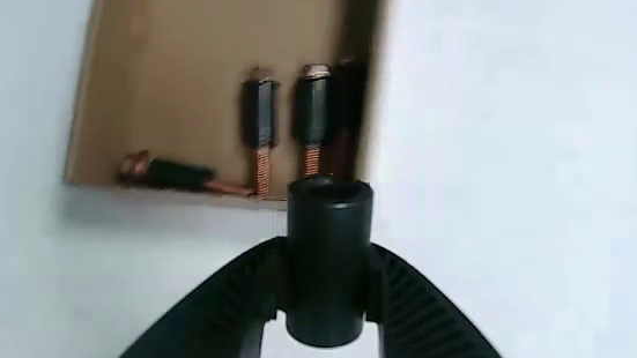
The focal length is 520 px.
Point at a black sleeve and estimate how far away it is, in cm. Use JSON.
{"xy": [330, 240], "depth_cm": 10.8}
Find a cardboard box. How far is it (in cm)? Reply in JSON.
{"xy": [91, 91], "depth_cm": 27.6}
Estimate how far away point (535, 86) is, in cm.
30.0
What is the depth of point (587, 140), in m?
0.293
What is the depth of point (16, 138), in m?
0.319
